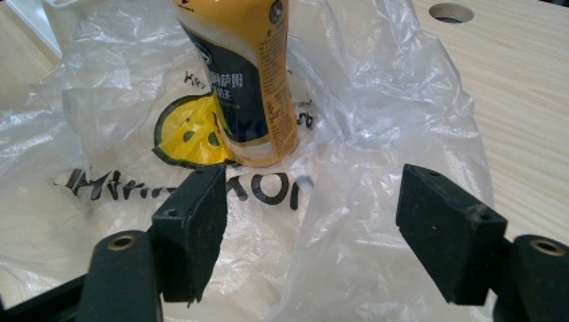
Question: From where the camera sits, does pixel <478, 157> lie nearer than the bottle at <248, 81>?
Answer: yes

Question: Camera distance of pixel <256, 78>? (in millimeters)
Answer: Estimated at 161 mm.

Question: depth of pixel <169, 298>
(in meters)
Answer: Estimated at 0.071 m.

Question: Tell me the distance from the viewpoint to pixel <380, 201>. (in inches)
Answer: 7.4 in from the camera.

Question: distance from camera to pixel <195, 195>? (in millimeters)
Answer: Roughly 79 mm.

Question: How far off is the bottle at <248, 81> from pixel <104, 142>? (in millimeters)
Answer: My estimate is 167 mm.

